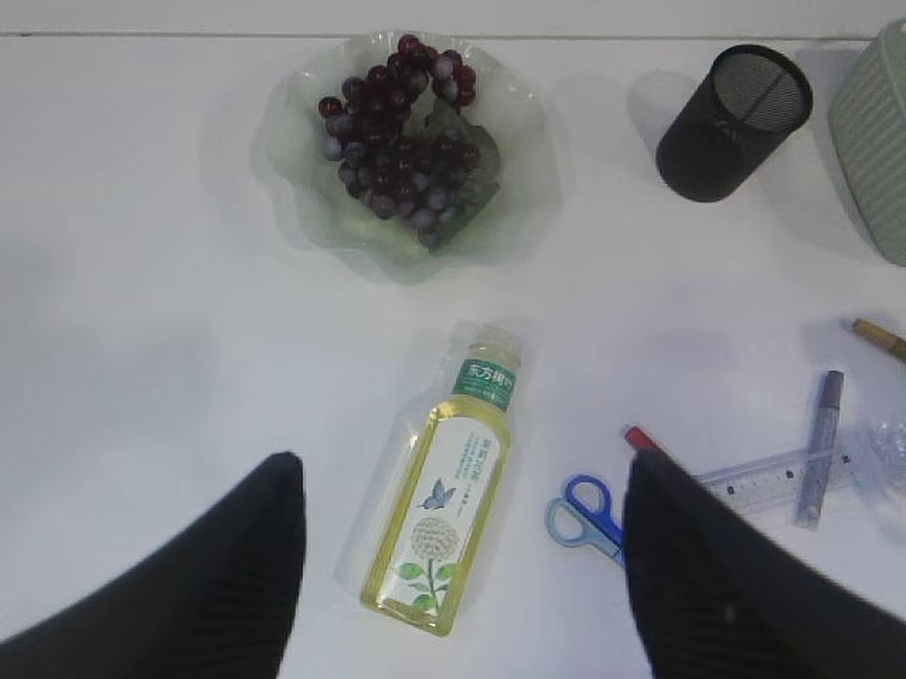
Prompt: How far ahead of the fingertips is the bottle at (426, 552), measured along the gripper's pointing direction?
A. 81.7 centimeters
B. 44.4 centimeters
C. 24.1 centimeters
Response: C. 24.1 centimeters

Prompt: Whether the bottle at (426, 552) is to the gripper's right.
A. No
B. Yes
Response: A. No

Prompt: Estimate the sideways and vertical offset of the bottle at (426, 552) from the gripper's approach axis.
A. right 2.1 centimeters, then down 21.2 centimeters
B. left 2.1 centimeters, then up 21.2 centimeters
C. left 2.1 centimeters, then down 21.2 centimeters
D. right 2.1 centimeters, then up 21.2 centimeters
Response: C. left 2.1 centimeters, then down 21.2 centimeters

